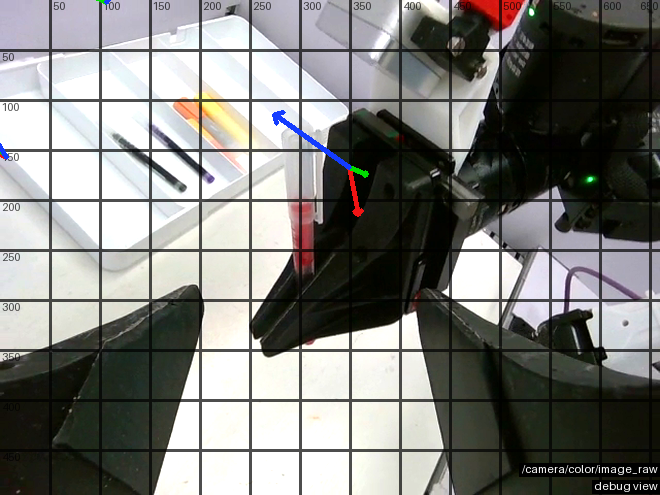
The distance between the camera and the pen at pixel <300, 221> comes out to 171 mm.
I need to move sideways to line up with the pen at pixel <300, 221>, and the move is 4 mm left.
